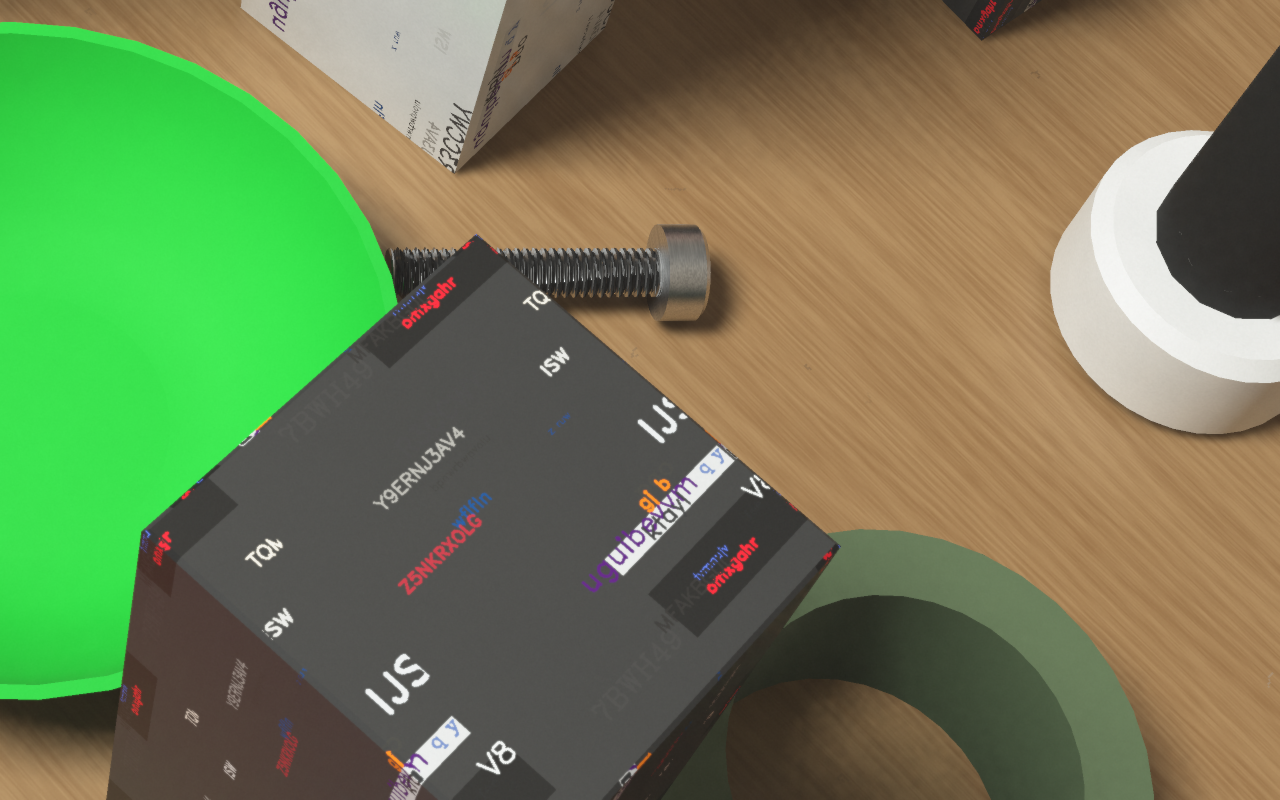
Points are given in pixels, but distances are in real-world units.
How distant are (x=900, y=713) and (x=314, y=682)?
25.9 cm

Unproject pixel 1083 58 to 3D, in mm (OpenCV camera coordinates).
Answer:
(117, -90, 675)

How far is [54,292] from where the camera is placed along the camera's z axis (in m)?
0.571

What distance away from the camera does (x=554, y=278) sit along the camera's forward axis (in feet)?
1.935

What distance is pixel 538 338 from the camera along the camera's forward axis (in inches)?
14.59

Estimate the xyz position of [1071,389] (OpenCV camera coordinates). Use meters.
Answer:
(0.106, -0.003, 0.625)

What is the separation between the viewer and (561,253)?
23.31 inches

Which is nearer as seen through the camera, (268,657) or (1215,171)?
(268,657)

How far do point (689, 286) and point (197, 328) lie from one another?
0.113m

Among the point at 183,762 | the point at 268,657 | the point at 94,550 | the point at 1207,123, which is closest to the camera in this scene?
the point at 268,657

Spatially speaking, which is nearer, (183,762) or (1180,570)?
(183,762)

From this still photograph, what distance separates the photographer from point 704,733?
1.391 ft

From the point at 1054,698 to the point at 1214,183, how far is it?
13.0 cm

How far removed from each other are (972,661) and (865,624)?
0.080ft

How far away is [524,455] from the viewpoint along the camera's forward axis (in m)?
0.361

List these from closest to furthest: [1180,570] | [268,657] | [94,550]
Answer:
[268,657] → [94,550] → [1180,570]

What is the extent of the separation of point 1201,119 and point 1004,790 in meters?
0.207

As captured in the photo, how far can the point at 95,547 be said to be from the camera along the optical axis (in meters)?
0.545

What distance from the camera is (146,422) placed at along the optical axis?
56.1cm

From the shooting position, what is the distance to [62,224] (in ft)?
1.883

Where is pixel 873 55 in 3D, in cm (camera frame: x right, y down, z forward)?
(6.0, -8.9, 66.0)

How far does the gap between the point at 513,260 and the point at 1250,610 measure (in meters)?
0.194

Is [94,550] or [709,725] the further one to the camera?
[94,550]
